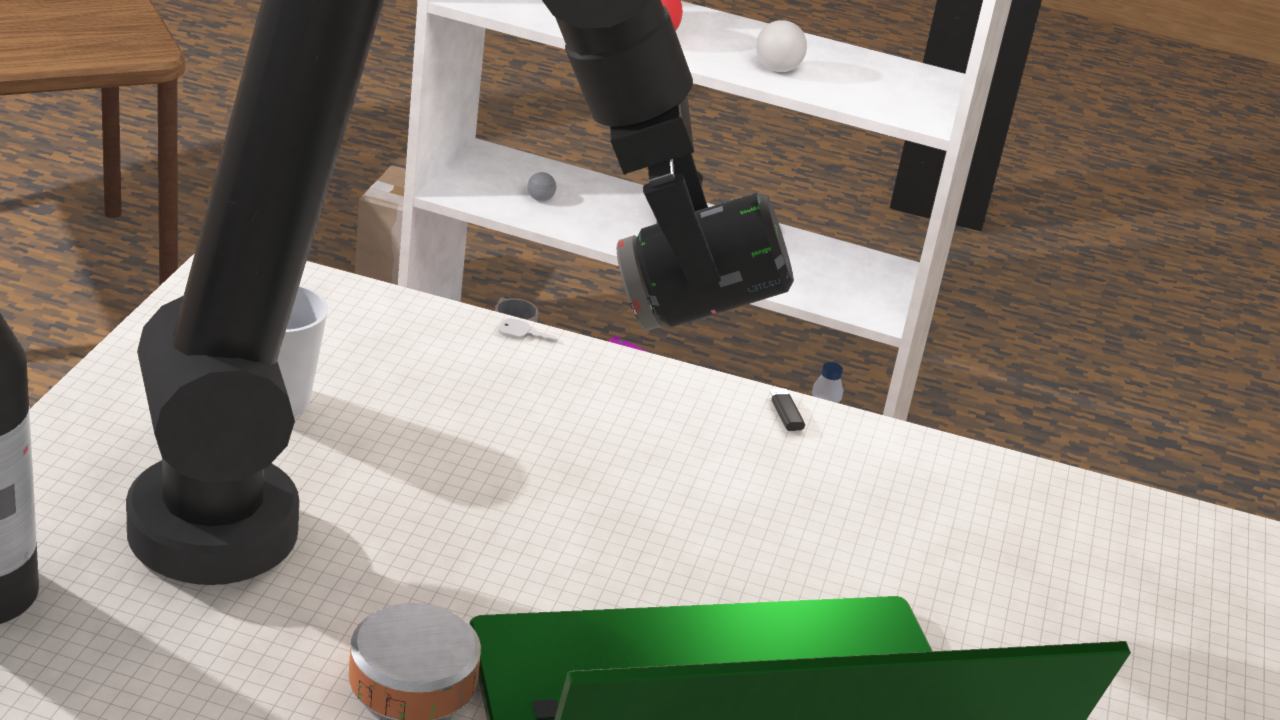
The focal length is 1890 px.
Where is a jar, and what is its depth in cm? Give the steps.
Location: (735, 256)
Edges: (624, 287), (783, 238)
Size in the image = √((783 − 624)² + (287 − 238)²) = 166 px
True size ≈ 11.7 cm
Depth = focal length × true size / size in the image = 1890 × 11.7 / 166 = 133.2 cm
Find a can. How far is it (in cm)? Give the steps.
Location: (414, 662)
Edges: (349, 661), (479, 661)
Size in the image = 479 − 349 = 130 px
True size ≈ 8.4 cm
Depth = focal length × true size / size in the image = 1890 × 8.4 / 130 = 122.1 cm
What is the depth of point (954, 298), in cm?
334.2
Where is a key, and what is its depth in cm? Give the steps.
Location: (521, 330)
Edges: (500, 325), (557, 339)
Size in the image = √((557 − 500)² + (339 − 325)²) = 59 px
True size ≈ 5.0 cm
Depth = focal length × true size / size in the image = 1890 × 5.0 / 59 = 160.2 cm
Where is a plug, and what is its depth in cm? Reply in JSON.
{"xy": [787, 410], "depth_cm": 157.1}
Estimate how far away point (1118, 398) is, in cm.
313.3
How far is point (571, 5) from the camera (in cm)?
119.1
